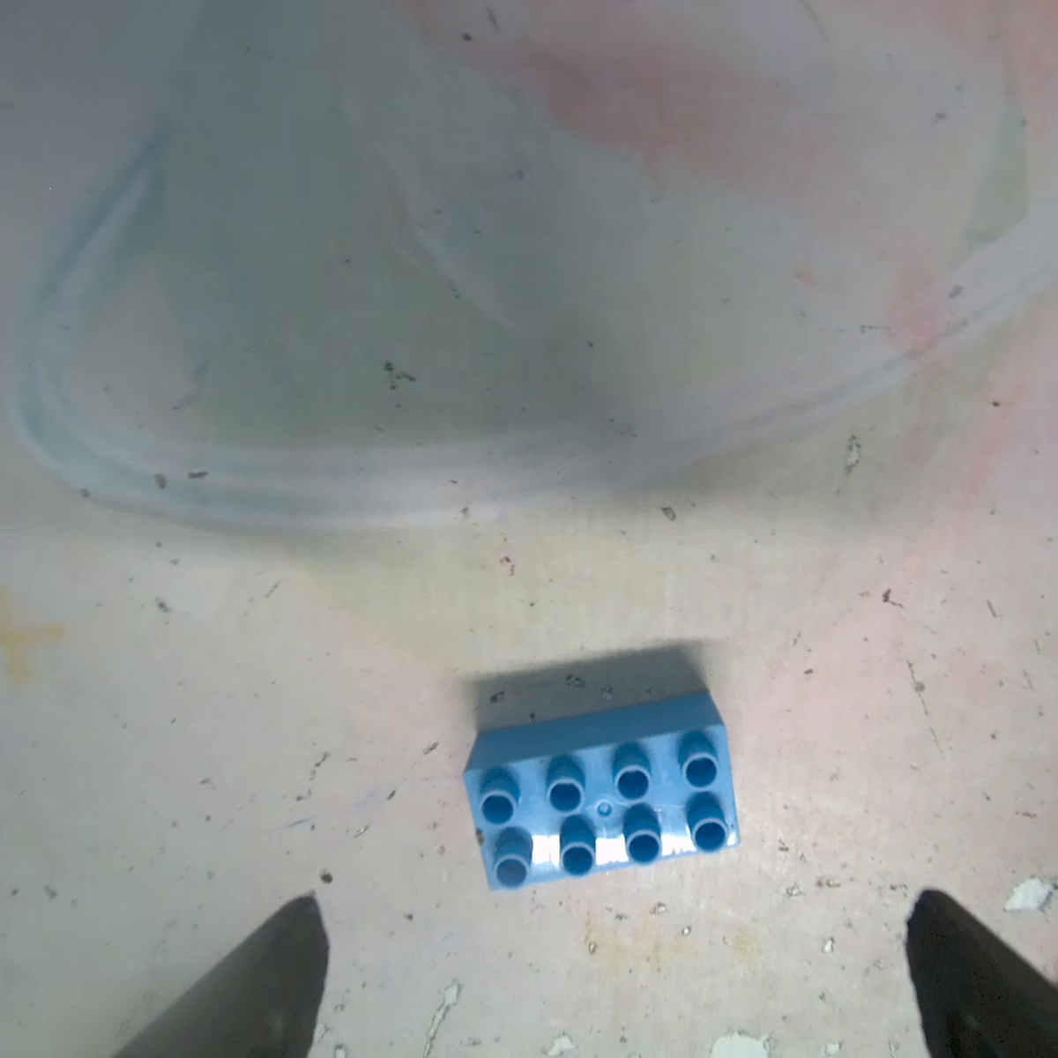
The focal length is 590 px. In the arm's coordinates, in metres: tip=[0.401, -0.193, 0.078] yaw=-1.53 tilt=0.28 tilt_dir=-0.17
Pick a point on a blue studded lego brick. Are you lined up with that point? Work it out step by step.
Blue studded lego brick: pixel (543, 839)
Spot straight below the gripper: (604, 744)
Gap right in the image ≈ -0.015 m
Gap up in the image ≈ -0.023 m
Image right, in the arm's axes = (cos(yaw), sin(yaw)) = (cos(-1.53), sin(-1.53)) = (0.041, -0.999)
Image up, in the arm's axes = (-sin(yaw), cos(yaw)) = (0.999, 0.041)
Move = gap right × image right + gap up × image up = -0.015 × (0.041, -0.999) + (-0.023) × (0.999, 0.041) = (-0.024, 0.014) m
New position = tip + move = (0.401, -0.193) + (-0.024, 0.014) = (0.377, -0.179) m
Length of the move = √((-0.024)² + 0.014²) = 0.028 m
Lined up (within 0.02 m)? 0.028 ≥ 0.02, so no
